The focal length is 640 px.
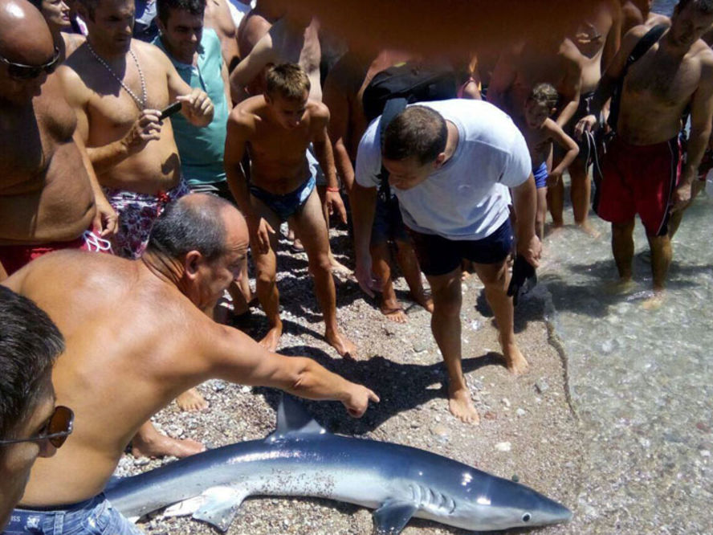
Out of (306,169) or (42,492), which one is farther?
(306,169)

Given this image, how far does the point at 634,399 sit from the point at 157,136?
3002 mm

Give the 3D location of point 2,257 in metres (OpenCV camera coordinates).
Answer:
(-1.47, -0.04, 2.62)

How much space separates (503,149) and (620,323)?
2.19 metres

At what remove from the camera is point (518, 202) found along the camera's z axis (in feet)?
10.7

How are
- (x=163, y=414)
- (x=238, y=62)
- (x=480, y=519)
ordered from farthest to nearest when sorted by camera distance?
(x=238, y=62) > (x=163, y=414) > (x=480, y=519)

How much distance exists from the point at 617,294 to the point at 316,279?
2402mm

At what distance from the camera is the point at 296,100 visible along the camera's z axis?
3376 millimetres

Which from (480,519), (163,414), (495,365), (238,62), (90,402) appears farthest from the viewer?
(238,62)

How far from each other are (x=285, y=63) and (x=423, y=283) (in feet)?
6.98

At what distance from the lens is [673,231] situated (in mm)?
4998

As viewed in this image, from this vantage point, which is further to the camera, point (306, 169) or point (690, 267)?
point (690, 267)

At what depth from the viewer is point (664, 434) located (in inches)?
135

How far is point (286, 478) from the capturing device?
282 cm

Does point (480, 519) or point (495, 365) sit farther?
point (495, 365)

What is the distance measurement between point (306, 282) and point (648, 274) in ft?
8.84

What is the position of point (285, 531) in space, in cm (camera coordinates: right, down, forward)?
(-31, 114, 276)

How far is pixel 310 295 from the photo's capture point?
459cm

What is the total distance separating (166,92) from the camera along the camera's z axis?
341 centimetres

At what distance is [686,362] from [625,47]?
212 centimetres

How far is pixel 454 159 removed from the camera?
2.86 metres

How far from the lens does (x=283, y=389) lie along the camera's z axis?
2.25 m

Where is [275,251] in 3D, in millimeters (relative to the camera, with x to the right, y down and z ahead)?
(-540, -109, 4206)
